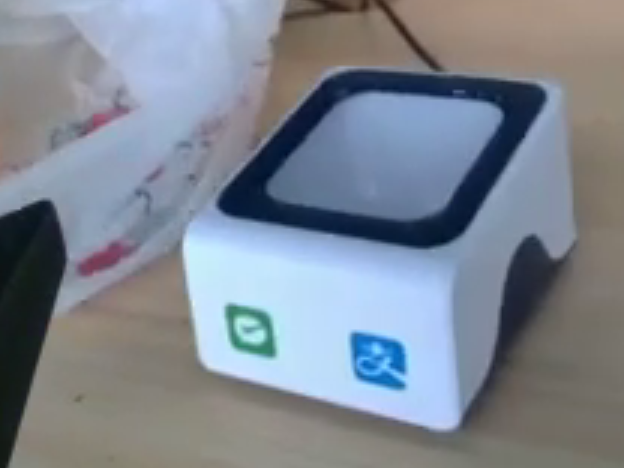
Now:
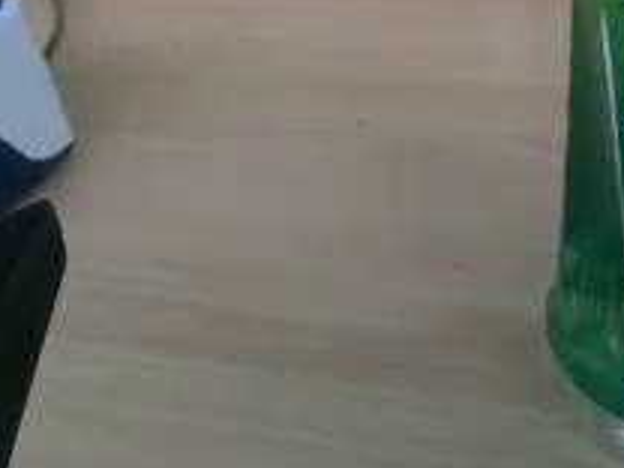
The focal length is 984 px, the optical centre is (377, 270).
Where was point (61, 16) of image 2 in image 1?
hidden
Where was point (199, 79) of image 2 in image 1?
out of view
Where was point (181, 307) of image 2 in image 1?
out of view
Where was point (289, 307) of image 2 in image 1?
out of view
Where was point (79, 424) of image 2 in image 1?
out of view
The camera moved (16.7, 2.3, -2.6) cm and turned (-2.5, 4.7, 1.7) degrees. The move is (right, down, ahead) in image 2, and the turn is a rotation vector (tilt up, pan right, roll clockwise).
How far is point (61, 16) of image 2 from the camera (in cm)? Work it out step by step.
Same point in image 1: hidden, so can't triangulate
Estimated depth ≈ 54.2 cm
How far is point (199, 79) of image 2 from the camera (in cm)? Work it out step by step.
Same point in image 1: out of view, so can't triangulate
Estimated depth ≈ 46.1 cm
